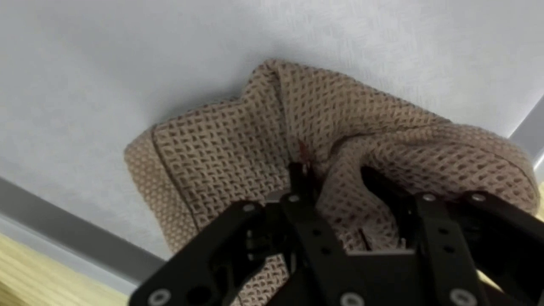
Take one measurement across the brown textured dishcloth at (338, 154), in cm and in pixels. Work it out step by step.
Actual size ≈ 18.4 cm
Edge pixels: (125, 156), (524, 154)
Apparent size = √((524 − 125)² + (156 − 154)²) = 399 px
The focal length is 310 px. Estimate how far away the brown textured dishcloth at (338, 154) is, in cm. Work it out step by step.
Depth = focal length × actual size / apparent size = 310 × 18.4 / 399 = 14.3 cm
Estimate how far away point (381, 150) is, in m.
0.144
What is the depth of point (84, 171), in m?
0.178
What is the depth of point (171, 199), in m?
0.157
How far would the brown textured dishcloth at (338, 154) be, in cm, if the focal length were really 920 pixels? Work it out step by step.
Depth = focal length × actual size / apparent size = 920 × 18.4 / 399 = 42.4 cm
